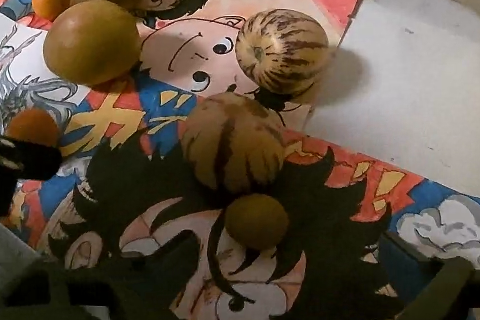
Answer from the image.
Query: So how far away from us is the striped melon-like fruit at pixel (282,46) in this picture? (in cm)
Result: 19.3
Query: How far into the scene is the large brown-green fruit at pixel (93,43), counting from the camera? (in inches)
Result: 7.4
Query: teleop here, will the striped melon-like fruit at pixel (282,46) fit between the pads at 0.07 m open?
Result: yes
